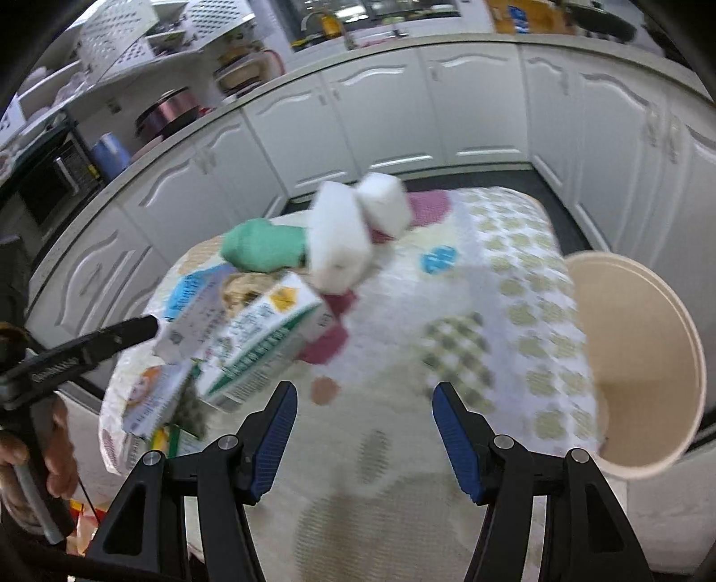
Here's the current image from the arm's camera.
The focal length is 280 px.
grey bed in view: False
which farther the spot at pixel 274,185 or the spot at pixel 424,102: The spot at pixel 274,185
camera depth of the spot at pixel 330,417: 7 inches
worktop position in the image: 402,447
